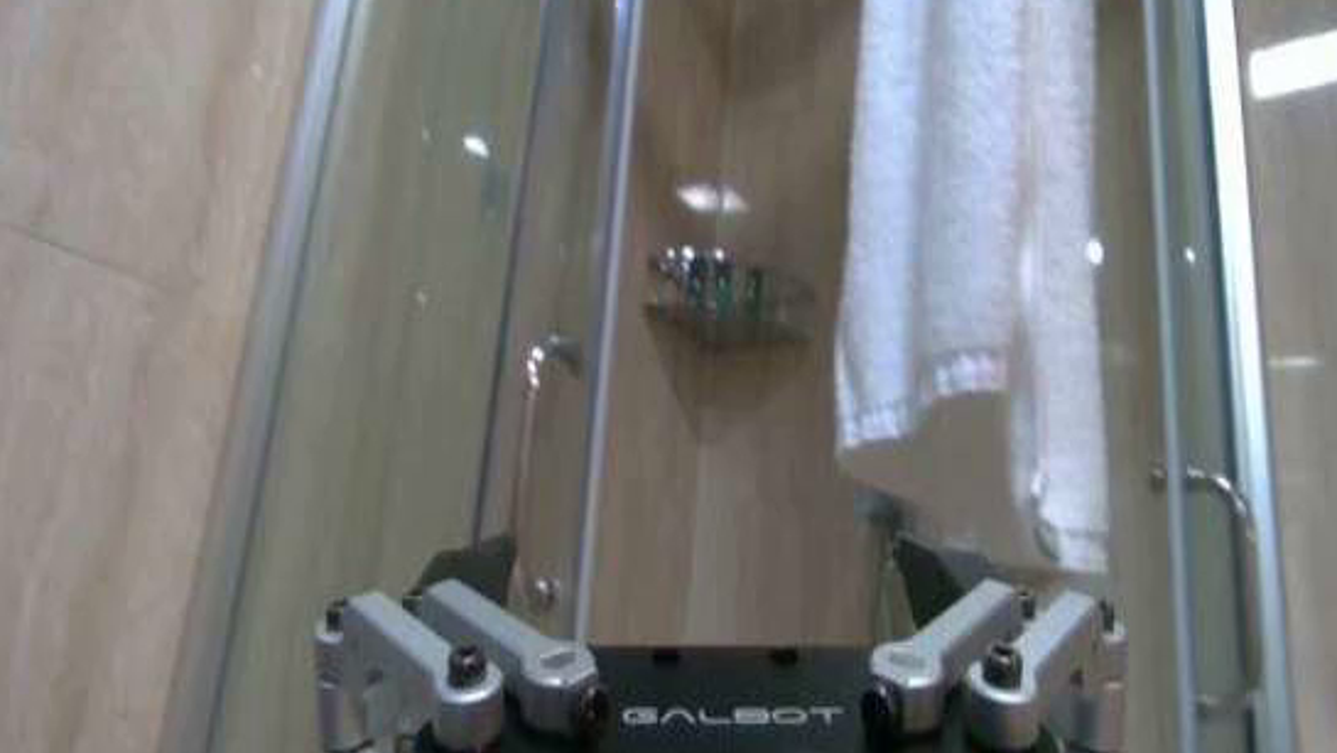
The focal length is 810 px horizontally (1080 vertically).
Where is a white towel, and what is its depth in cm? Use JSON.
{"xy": [965, 312], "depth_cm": 43.5}
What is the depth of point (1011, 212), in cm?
43.8
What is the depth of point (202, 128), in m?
0.838
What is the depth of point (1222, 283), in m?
0.756
